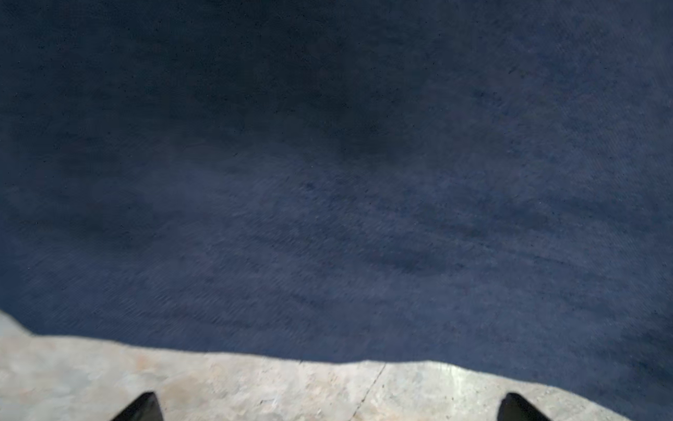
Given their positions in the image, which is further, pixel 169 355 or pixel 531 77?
pixel 169 355

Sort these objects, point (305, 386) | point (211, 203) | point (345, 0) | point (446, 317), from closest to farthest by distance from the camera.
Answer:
point (345, 0) < point (211, 203) < point (446, 317) < point (305, 386)

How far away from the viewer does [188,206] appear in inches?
5.49

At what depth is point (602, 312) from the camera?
169mm

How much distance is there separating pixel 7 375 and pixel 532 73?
275 millimetres

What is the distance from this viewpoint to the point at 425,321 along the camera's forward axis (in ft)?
0.575

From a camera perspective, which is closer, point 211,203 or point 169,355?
point 211,203

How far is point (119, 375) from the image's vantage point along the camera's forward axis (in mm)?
186

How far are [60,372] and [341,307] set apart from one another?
0.152 metres

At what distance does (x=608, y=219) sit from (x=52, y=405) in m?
0.286

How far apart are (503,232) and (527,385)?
12.2 centimetres

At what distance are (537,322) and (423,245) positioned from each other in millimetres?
76

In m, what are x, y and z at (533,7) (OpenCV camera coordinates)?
(0.064, -0.062, 0.114)

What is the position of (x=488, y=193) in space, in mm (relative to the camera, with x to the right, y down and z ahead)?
(59, -6, 137)

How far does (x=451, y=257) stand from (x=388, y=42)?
0.280 feet

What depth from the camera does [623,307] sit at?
0.168 metres

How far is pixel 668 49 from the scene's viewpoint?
0.121 metres

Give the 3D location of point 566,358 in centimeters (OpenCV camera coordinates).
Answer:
(12.3, 7.4, 19.1)

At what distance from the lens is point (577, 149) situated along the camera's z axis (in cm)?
13.2

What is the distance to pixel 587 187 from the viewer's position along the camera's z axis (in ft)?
0.454

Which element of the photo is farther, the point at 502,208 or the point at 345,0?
the point at 502,208

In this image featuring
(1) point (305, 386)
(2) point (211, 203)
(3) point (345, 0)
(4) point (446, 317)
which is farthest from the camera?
(1) point (305, 386)

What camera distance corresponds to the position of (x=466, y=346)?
186 mm
